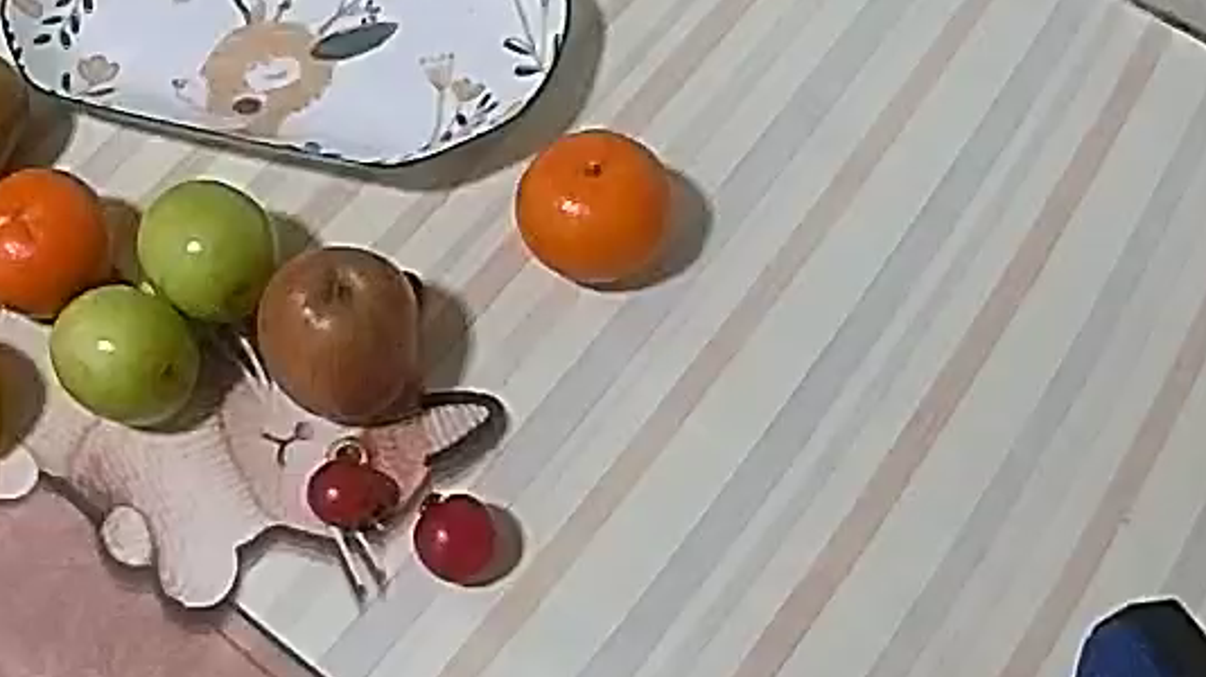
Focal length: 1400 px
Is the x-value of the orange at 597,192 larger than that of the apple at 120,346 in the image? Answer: yes
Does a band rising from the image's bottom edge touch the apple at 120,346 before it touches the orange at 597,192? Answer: yes
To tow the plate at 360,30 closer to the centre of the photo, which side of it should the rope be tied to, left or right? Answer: right
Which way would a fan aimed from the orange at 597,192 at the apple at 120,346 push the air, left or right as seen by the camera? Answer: left
